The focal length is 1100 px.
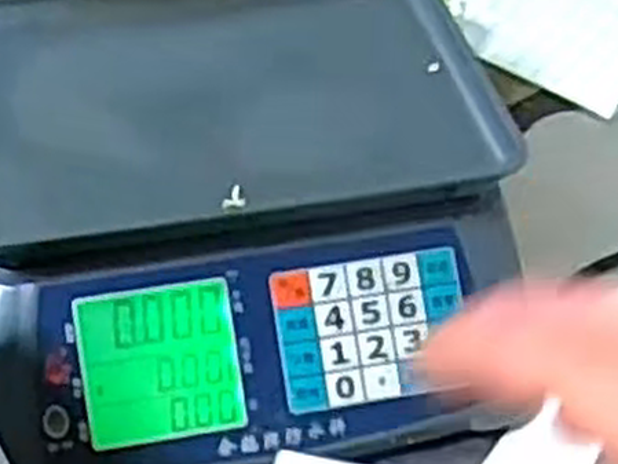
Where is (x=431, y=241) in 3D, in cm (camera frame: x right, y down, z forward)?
(7.1, 0.6, 64.8)

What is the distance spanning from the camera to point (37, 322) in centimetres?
60.6

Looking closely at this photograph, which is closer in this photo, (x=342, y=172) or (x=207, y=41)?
(x=342, y=172)

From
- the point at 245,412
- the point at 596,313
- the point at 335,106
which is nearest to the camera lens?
the point at 596,313

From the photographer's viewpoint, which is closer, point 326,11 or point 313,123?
point 313,123

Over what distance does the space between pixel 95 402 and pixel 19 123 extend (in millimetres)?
173

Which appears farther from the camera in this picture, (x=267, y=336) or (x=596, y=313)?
(x=267, y=336)

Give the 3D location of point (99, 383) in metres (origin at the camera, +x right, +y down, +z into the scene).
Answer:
(-0.117, 0.085, 0.607)

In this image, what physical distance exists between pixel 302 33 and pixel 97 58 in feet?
0.451

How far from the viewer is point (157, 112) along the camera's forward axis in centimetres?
67.6

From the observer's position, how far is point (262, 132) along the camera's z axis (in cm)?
67.0

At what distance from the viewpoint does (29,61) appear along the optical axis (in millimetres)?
690

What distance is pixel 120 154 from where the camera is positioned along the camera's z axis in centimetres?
64.5

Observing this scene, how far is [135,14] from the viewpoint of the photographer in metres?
0.742

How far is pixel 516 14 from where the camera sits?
0.928 metres

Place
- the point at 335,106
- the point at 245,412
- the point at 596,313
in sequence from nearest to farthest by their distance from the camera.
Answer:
the point at 596,313
the point at 245,412
the point at 335,106

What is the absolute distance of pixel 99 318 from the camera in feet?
2.004

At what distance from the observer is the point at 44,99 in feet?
2.186

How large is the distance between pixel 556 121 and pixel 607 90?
5.4cm

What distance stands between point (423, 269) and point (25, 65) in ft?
0.919

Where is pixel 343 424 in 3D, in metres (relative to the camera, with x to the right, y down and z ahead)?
(0.019, 0.109, 0.626)

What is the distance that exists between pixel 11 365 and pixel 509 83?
18.74 inches

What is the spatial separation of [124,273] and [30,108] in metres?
0.124
